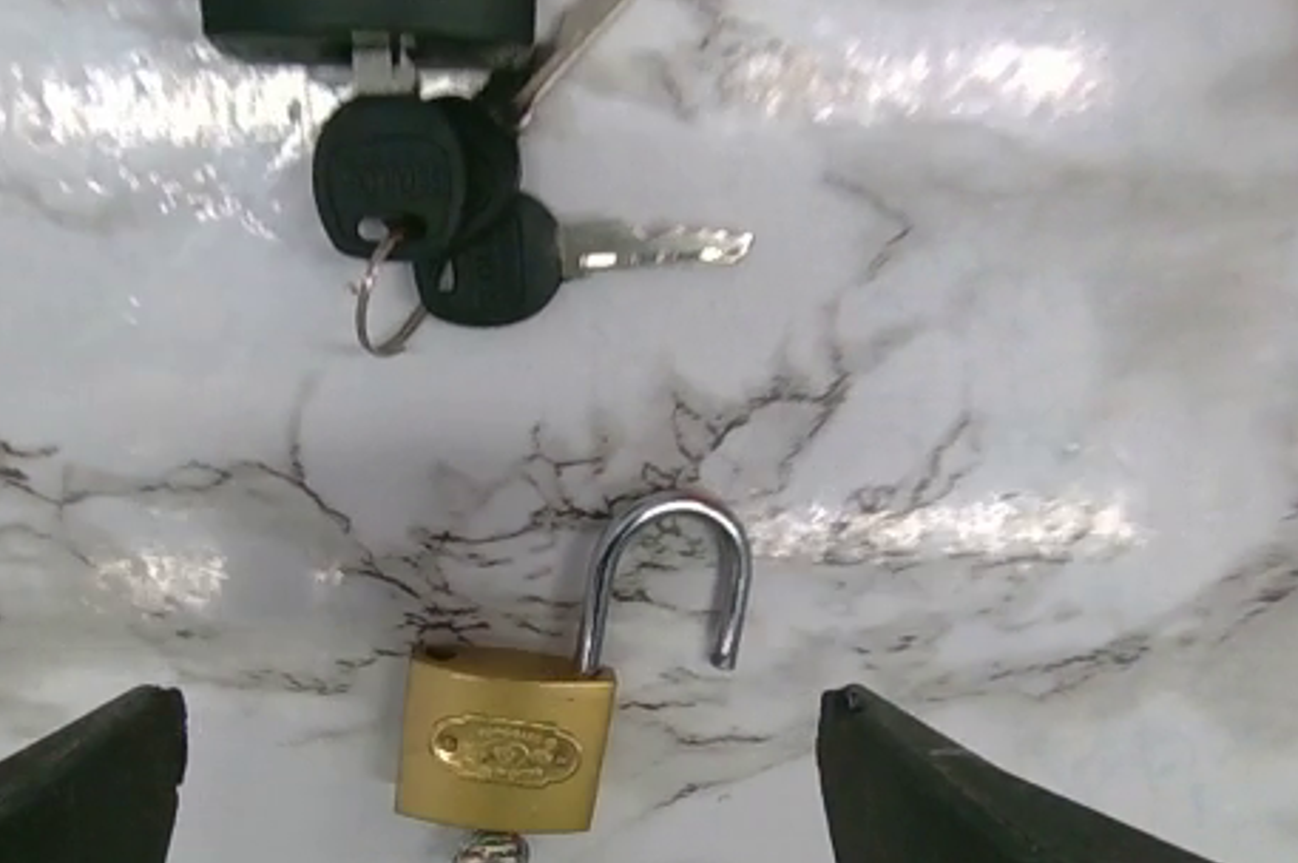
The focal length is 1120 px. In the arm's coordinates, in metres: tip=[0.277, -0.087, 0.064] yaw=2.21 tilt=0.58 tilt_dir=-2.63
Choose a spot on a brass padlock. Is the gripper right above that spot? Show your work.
Brass padlock: at (504, 728)
Going straight down, the gripper lands at: (487, 587)
Offset right in the image ≈ 0.002 m
Offset up in the image ≈ -0.022 m
Image right, in the arm's axes = (cos(yaw), sin(yaw)) = (cos(2.21), sin(2.21)) = (-0.597, 0.803)
Image up, in the arm's axes = (-sin(yaw), cos(yaw)) = (-0.803, -0.597)
Move = offset right × image right + offset up × image up = 0.002 × (-0.597, 0.803) + (-0.022) × (-0.803, -0.597) = (0.016, 0.015) m
New position = tip + move = (0.277, -0.087) + (0.016, 0.015) = (0.293, -0.072) m
Length of the move = √(0.016² + 0.015²) = 0.022 m
Lined up (within 0.02 m)? 0.022 ≥ 0.02, so no
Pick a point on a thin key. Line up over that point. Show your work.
Thin key: at (512, 95)
Going straight down, the gripper lands at: (487, 587)
Offset right in the image ≈ 0.005 m
Offset up in the image ≈ 0.082 m
Image right, in the arm's axes = (cos(yaw), sin(yaw)) = (cos(2.21), sin(2.21)) = (-0.597, 0.803)
Image up, in the arm's axes = (-sin(yaw), cos(yaw)) = (-0.803, -0.597)
Move = offset right × image right + offset up × image up = 0.005 × (-0.597, 0.803) + 0.082 × (-0.803, -0.597) = (-0.069, -0.045) m
New position = tip + move = (0.277, -0.087) + (-0.069, -0.045) = (0.208, -0.132) m
Length of the move = √((-0.069)² + (-0.045)²) = 0.082 m
Lined up before moving (within 0.02 m)? 0.082 ≥ 0.02, so no
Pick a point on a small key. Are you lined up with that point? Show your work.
Small key: at (390, 171)
Going straight down, the gripper lands at: (487, 587)
Offset right in the image ≈ -0.014 m
Offset up in the image ≈ 0.070 m
Image right, in the arm's axes = (cos(yaw), sin(yaw)) = (cos(2.21), sin(2.21)) = (-0.597, 0.803)
Image up, in the arm's axes = (-sin(yaw), cos(yaw)) = (-0.803, -0.597)
Move = offset right × image right + offset up × image up = -0.014 × (-0.597, 0.803) + 0.070 × (-0.803, -0.597) = (-0.048, -0.053) m
New position = tip + move = (0.277, -0.087) + (-0.048, -0.053) = (0.229, -0.140) m
Length of the move = √((-0.048)² + (-0.053)²) = 0.072 m
Lined up (within 0.02 m)? 0.072 ≥ 0.02, so no
